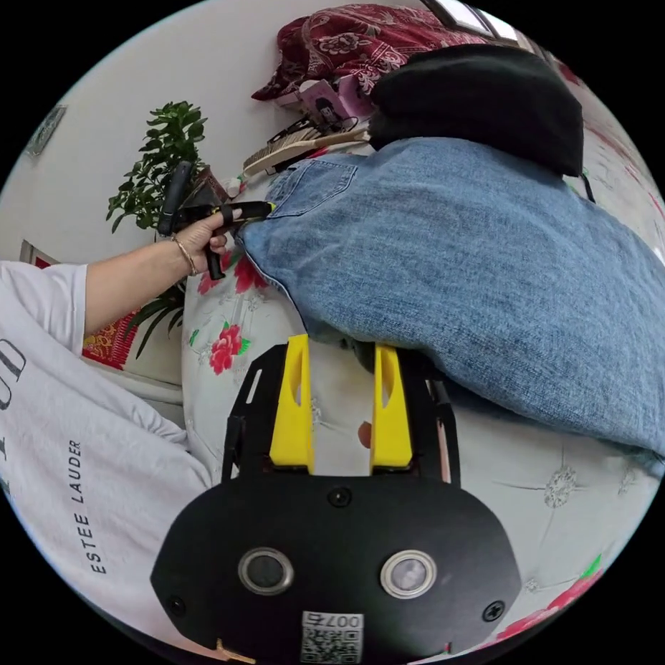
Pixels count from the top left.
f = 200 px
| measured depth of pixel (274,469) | 6 cm |
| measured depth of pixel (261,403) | 8 cm |
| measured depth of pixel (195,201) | 44 cm |
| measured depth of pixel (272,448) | 6 cm |
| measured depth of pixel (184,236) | 23 cm |
